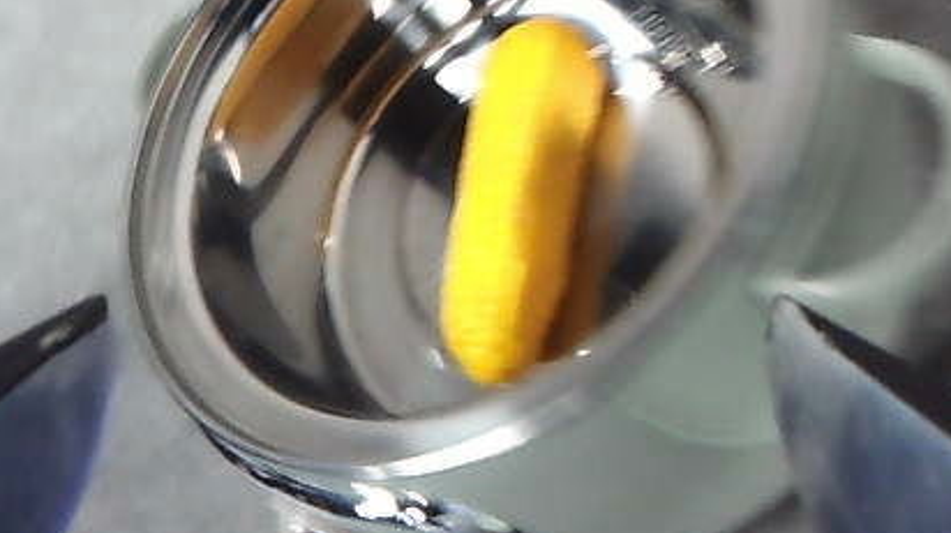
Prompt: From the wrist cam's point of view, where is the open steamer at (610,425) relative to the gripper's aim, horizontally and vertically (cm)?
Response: 3.9 centimetres to the right, 8.1 centimetres down

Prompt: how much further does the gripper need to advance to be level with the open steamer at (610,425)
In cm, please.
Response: 8.5 centimetres

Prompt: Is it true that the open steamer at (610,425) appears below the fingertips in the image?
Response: yes

